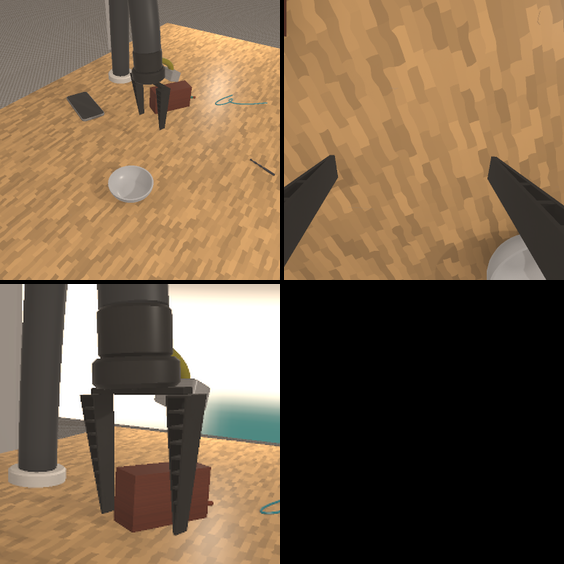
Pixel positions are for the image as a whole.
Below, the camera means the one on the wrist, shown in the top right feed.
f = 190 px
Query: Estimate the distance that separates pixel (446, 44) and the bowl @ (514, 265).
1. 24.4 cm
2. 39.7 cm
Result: 1
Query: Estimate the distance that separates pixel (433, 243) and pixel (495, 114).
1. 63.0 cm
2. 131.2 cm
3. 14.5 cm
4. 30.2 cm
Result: 3
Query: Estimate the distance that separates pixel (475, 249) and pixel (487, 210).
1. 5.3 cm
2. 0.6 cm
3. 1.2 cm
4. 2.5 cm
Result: 1
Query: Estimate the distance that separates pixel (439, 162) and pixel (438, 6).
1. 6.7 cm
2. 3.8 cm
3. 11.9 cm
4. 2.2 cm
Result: 3
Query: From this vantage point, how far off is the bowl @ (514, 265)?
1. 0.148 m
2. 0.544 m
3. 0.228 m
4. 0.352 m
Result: 3
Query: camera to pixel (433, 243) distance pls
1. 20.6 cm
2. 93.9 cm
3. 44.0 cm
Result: 1
